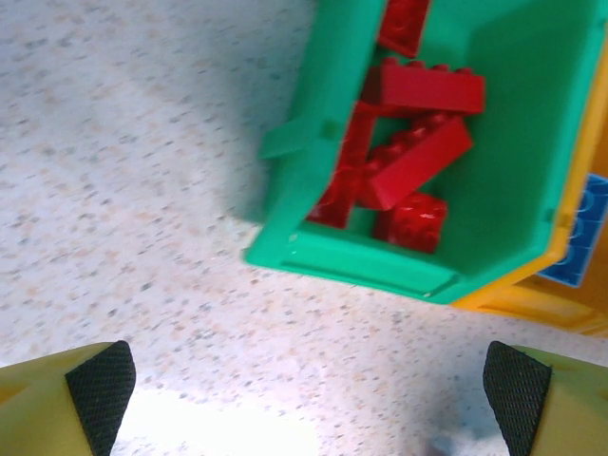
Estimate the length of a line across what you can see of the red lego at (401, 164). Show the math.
Real span ≈ 7.0 cm
Edges: (358, 197), (462, 119)
Apparent span = √((462 - 358)² + (197 - 119)²) = 130 px
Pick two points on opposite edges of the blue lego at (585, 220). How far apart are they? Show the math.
Real span ≈ 6.4 cm
Edges: (558, 281), (604, 178)
Apparent span = √((604 - 558)² + (281 - 178)²) = 113 px
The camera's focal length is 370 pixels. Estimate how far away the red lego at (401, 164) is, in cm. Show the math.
Depth = focal length · real span / apparent span = 370 · 7.0 / 130 = 19.9 cm
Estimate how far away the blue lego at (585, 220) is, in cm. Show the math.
Depth = focal length · real span / apparent span = 370 · 6.4 / 113 = 21.0 cm
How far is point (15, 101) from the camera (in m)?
0.153
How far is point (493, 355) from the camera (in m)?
0.089
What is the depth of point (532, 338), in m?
0.285
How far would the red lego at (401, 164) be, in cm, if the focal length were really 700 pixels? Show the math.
Depth = focal length · real span / apparent span = 700 · 7.0 / 130 = 37.7 cm
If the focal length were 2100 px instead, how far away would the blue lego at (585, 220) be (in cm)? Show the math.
Depth = focal length · real span / apparent span = 2100 · 6.4 / 113 = 118.9 cm
